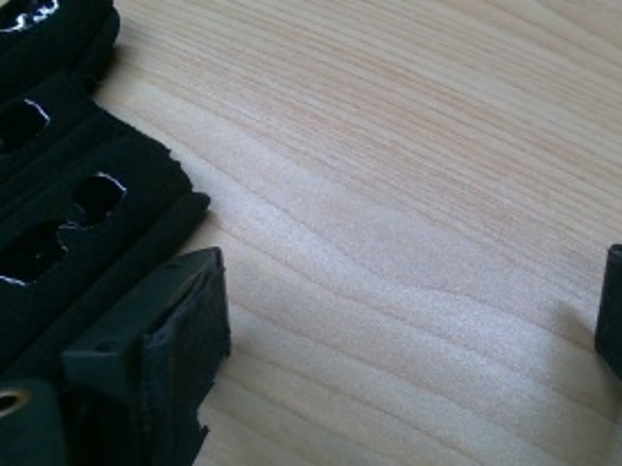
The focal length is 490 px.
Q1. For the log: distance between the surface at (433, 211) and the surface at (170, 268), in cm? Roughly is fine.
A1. 6 cm.

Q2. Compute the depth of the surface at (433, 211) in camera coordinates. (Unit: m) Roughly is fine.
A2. 0.12 m.

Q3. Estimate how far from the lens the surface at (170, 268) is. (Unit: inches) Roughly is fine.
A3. 3 in.

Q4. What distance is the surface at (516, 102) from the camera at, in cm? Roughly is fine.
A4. 13 cm.

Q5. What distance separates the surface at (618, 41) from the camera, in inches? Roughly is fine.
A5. 6 in.

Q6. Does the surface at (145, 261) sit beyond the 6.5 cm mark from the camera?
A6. Yes.

